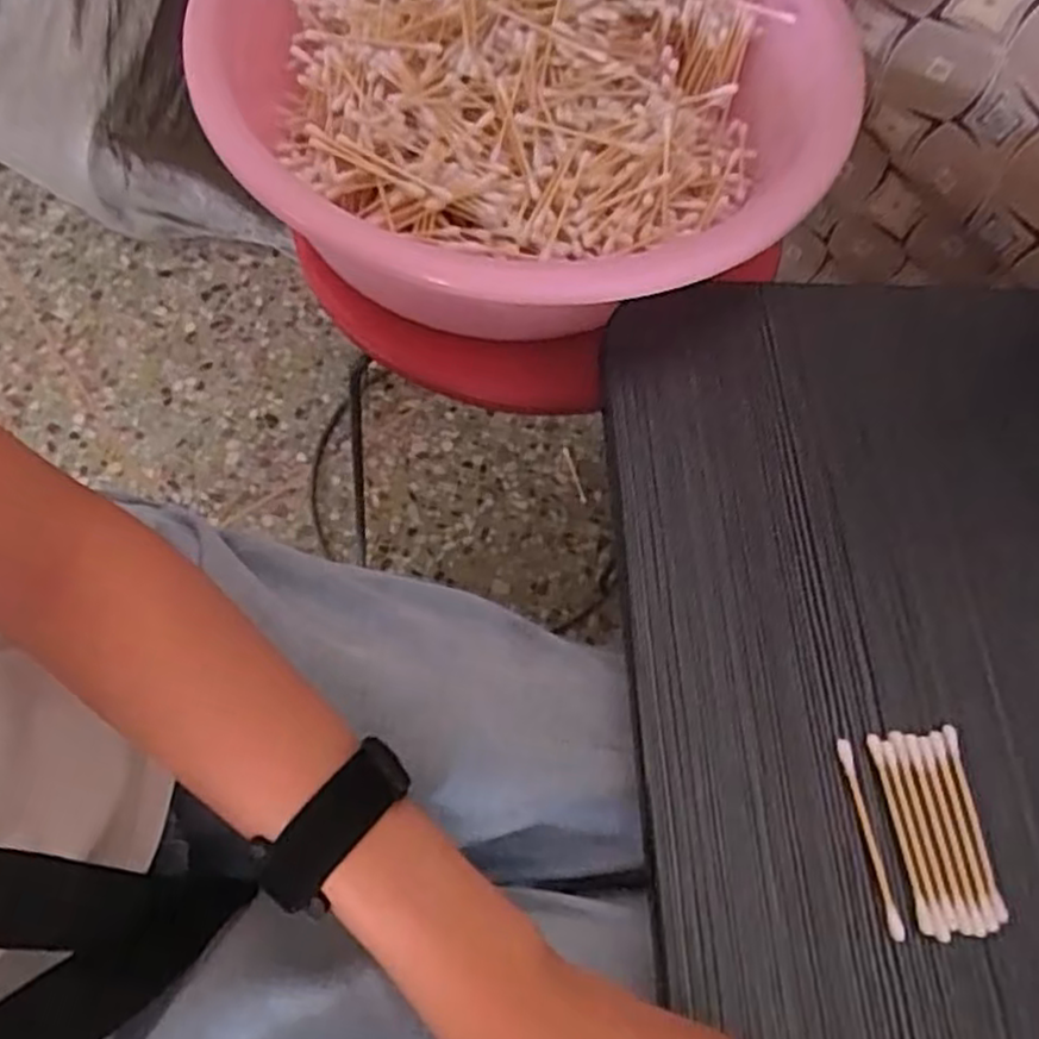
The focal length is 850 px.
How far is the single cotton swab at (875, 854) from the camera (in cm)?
32.1
